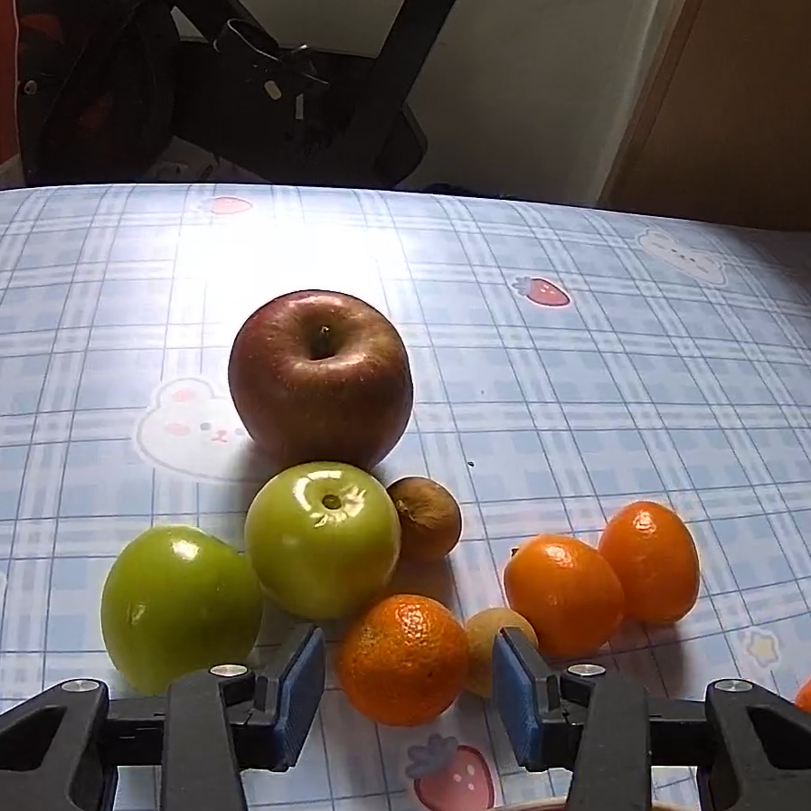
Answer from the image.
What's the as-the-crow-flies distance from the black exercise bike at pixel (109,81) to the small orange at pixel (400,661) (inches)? about 42.2 inches
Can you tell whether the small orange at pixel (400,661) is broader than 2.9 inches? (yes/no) no
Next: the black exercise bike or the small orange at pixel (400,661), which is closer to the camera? the small orange
